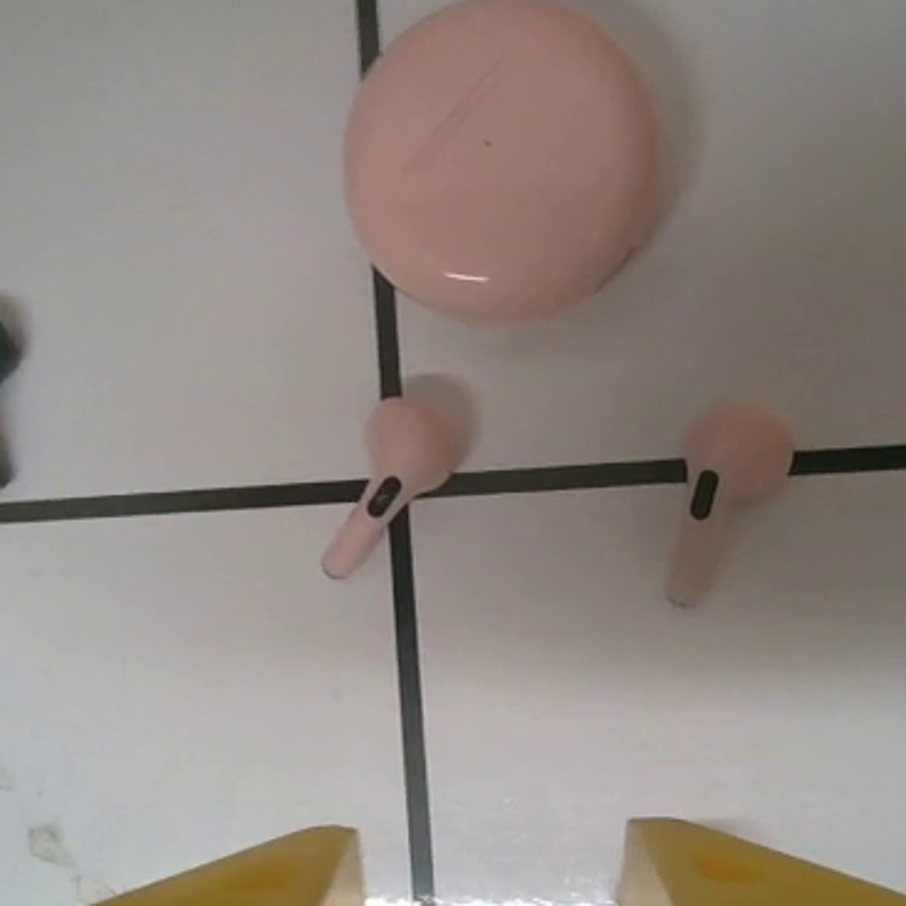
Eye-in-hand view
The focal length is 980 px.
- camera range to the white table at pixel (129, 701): 18.0 centimeters
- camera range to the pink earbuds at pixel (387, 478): 15.4 centimeters
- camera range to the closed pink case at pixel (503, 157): 14.3 centimeters
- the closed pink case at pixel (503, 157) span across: 4.8 centimeters
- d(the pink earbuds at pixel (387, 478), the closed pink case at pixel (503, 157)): 5.1 centimeters
